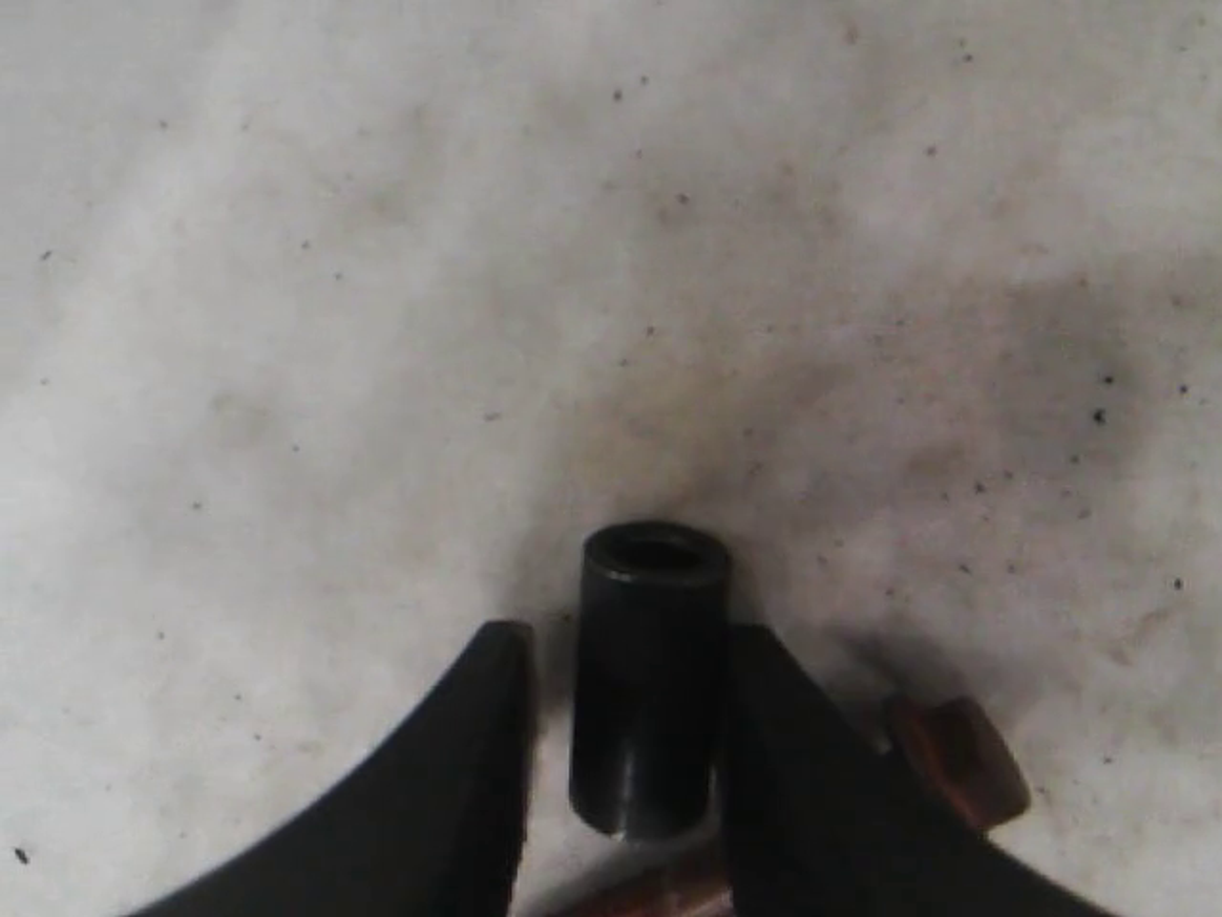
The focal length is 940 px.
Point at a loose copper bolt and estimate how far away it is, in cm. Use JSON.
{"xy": [953, 757], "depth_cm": 10.9}
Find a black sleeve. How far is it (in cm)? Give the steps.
Pixel: (648, 703)
Opposite edges: (642, 842), (659, 521)
Span in the image = sqrt((659 - 642)^2 + (842 - 521)^2) = 321 px
True span: about 3.8 cm
Depth = focal length * true span / span in the image = 940 * 3.8 / 321 = 11.1 cm
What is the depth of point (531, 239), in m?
0.113
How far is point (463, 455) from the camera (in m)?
0.120
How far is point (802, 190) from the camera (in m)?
0.108
